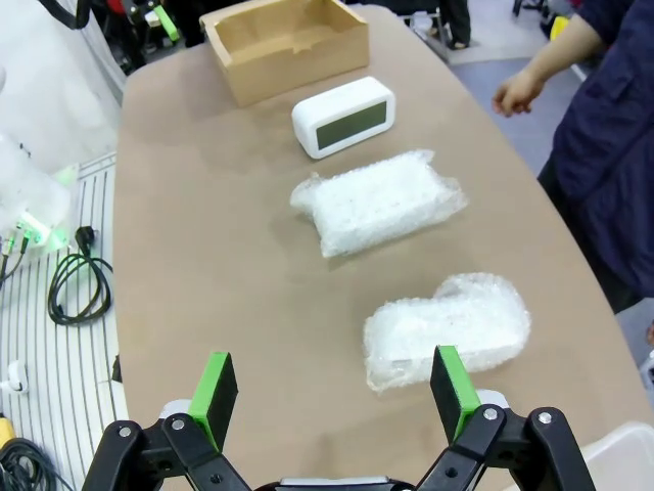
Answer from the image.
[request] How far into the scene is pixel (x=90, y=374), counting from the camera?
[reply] 20.1 inches
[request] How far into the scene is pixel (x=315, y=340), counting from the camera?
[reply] 15.3 inches
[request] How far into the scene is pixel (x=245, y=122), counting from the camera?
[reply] 21.8 inches
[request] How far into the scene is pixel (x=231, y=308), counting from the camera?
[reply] 16.3 inches
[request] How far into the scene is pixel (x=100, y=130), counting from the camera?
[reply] 63.2 inches
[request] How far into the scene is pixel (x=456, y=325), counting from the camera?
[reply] 12.0 inches
